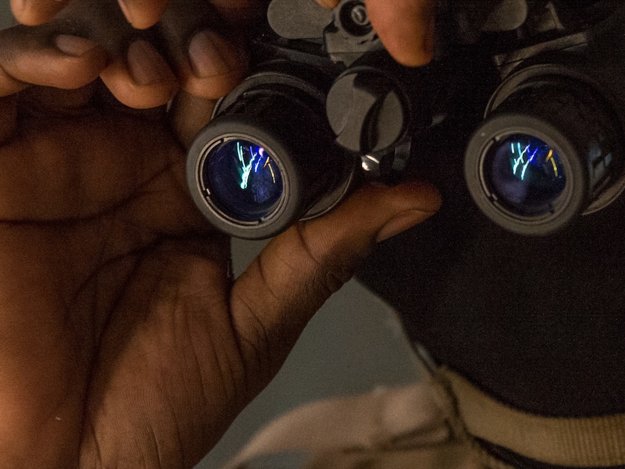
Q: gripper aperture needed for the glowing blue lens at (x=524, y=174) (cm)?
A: 1.9cm
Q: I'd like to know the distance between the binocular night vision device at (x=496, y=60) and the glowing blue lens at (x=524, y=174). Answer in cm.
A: 4.9cm
